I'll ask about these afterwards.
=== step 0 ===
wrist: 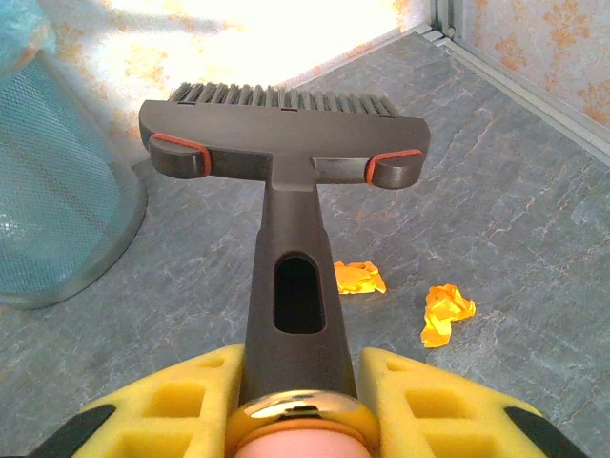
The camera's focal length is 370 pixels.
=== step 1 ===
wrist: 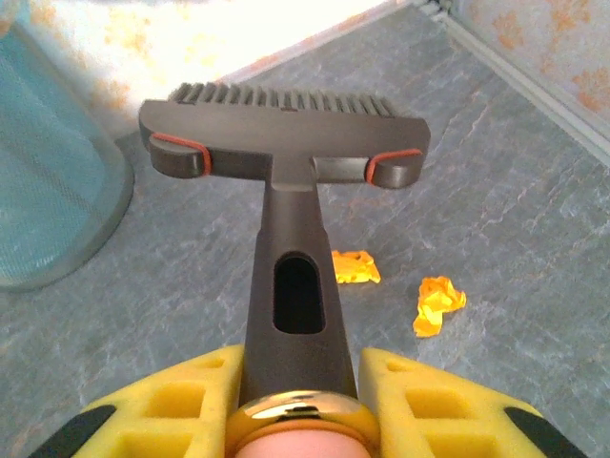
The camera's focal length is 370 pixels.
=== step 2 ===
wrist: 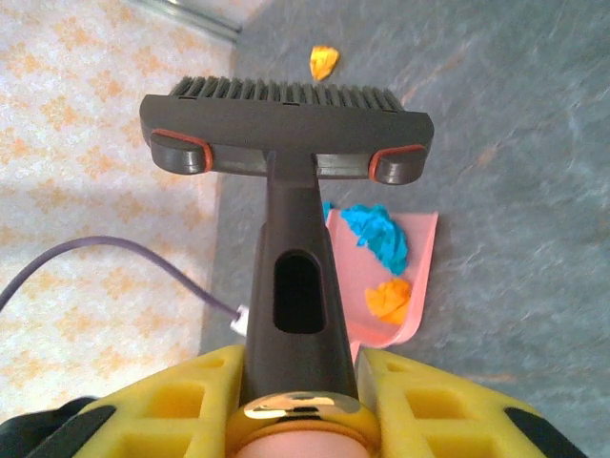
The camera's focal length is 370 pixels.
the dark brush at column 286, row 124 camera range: 164 mm
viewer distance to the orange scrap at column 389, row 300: 346 mm
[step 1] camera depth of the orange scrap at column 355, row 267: 300 mm
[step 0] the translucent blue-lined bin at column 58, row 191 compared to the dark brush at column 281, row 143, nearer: the dark brush
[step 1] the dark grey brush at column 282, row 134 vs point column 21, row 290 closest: the dark grey brush at column 282, row 134
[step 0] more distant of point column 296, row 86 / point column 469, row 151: point column 296, row 86
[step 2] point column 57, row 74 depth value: 628 mm
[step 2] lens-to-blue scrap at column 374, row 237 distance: 356 mm
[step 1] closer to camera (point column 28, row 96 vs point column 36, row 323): point column 28, row 96
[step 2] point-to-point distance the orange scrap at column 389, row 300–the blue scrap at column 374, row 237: 60 mm
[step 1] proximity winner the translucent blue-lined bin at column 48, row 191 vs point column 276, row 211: point column 276, row 211
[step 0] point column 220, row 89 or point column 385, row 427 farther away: point column 220, row 89
